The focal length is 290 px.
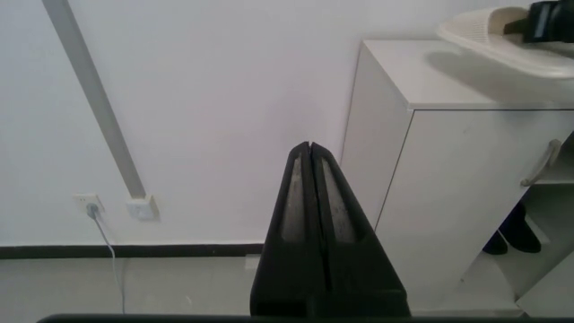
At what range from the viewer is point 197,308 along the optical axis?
31.62 inches

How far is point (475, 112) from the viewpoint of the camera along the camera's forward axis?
1.122 feet

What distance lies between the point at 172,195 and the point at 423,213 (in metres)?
0.584

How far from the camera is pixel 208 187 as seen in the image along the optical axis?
2.419 ft

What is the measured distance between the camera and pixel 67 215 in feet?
2.546

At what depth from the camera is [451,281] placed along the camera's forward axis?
0.628m

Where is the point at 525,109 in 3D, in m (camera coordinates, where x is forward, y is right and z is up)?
(0.343, 0.286, 0.067)

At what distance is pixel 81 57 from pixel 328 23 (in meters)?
0.454

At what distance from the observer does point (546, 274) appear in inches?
25.15

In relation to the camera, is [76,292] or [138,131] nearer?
[138,131]

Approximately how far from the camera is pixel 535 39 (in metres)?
0.308

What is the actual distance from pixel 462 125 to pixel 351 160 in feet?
0.888

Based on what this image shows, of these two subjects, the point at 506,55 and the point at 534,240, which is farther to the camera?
the point at 534,240

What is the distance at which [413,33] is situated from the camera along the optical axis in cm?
53.8

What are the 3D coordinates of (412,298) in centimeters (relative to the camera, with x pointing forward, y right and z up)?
(66.5, 29.3, -30.7)

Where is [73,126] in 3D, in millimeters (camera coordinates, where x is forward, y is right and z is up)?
(613, -450, 83)

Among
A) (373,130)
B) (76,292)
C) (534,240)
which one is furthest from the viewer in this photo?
(76,292)

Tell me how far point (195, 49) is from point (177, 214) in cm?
45.2

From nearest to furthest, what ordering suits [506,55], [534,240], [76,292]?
[506,55] → [534,240] → [76,292]

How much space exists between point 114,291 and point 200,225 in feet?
1.030

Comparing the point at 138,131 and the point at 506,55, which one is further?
the point at 138,131

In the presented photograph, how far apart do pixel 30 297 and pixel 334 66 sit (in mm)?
1014

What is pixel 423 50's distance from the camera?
1.523ft
